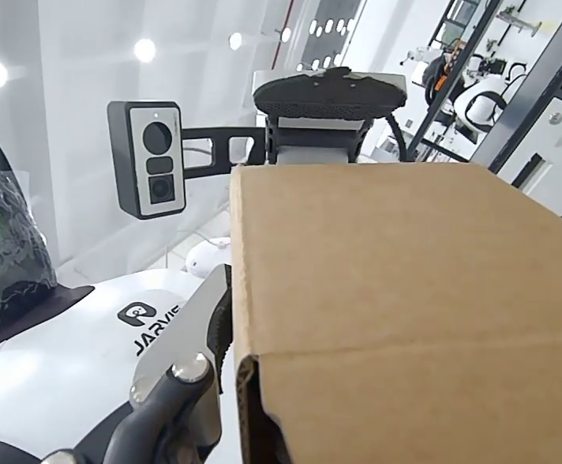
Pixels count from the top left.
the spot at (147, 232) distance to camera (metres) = 5.87
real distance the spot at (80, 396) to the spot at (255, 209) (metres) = 0.27
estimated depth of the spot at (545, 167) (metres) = 0.86
